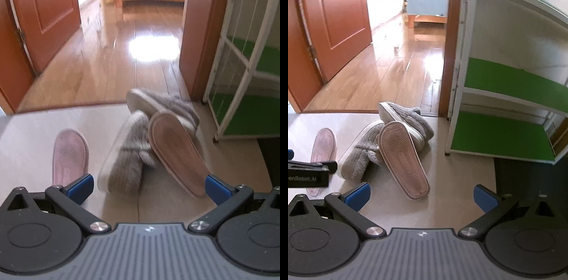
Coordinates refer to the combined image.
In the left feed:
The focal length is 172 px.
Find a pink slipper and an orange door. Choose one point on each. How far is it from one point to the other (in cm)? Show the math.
Pink slipper: at (177, 150), depth ≈ 48.8 cm
Orange door: at (43, 21), depth ≈ 62.4 cm
Offset in the image plane ≈ 92.0 cm
Depth offset = 62.4 - 48.8 = 13.6 cm
Total distance = √(offset in the image plane² + depth offset²) = √(92.0² + 13.6²) = 93.0 cm
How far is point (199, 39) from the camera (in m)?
0.468
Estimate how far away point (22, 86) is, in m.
0.608
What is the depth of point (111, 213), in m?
0.387
